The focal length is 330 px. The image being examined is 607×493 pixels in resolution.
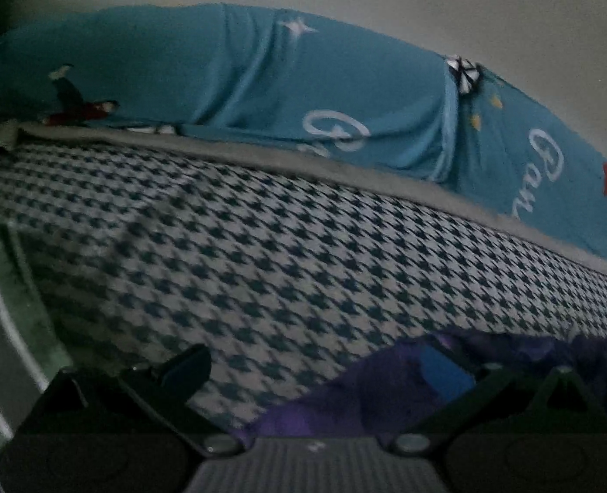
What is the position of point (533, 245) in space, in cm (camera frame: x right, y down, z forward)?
(32.5, -0.7, 37.5)

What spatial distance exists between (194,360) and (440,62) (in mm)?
390

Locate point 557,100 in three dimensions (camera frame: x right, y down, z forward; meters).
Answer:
(0.411, -0.251, 0.368)

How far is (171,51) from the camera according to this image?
12.35 inches

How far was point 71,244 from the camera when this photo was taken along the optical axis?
23.5cm

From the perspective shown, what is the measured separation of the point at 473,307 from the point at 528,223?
0.730 ft

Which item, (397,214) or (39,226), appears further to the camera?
(397,214)

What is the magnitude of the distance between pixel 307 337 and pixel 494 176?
1.053ft

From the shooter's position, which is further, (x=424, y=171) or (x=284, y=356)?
(x=424, y=171)

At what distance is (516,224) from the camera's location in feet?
1.255

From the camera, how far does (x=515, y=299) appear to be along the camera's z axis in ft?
0.966

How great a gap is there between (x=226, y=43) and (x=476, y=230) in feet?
1.213

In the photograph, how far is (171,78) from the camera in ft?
1.085

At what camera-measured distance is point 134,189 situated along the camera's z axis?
0.957ft

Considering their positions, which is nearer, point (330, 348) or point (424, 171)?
point (330, 348)

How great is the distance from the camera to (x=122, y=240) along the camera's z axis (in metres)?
0.248

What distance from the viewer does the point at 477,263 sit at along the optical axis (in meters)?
0.318

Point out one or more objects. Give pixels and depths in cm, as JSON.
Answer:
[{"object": "teal cloth", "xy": [230, 80], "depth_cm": 33.2}]
